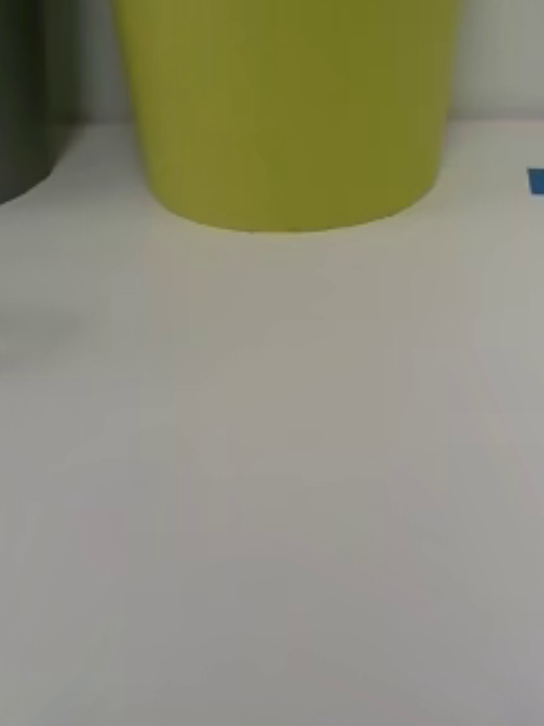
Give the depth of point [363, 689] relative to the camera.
24.7 centimetres
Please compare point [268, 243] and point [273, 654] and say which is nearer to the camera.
point [273, 654]
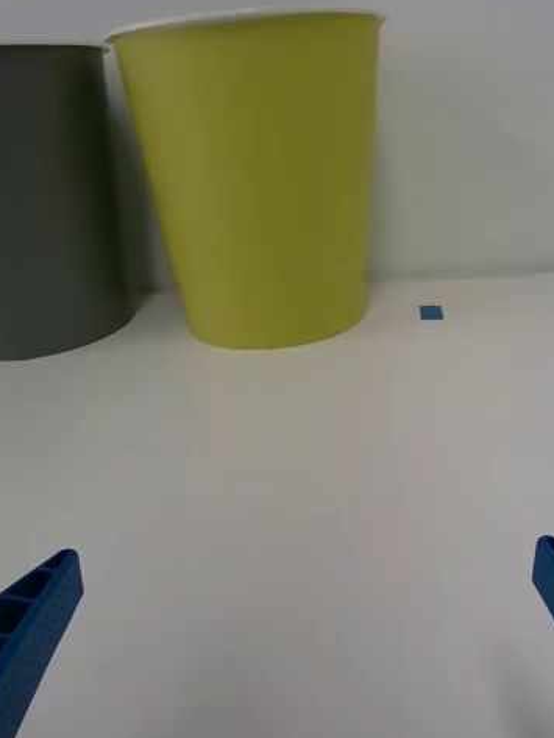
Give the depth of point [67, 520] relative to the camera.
30.5 centimetres
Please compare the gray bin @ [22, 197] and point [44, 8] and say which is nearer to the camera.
the gray bin @ [22, 197]
